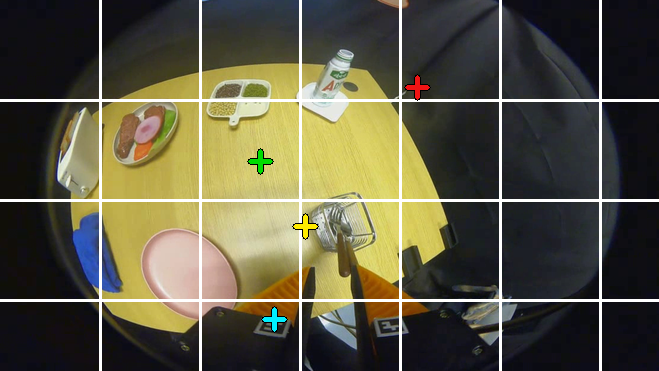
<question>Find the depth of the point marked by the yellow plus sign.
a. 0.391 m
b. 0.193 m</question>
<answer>a</answer>
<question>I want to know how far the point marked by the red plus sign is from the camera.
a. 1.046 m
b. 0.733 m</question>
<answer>b</answer>
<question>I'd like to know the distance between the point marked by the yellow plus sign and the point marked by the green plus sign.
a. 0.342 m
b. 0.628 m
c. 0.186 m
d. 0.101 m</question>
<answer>c</answer>
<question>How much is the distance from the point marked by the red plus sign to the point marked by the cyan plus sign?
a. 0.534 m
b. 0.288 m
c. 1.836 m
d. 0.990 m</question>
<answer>d</answer>
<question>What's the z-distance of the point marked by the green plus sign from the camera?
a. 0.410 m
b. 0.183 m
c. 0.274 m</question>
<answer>a</answer>
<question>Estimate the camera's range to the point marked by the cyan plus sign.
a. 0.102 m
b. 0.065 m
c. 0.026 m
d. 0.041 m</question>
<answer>b</answer>
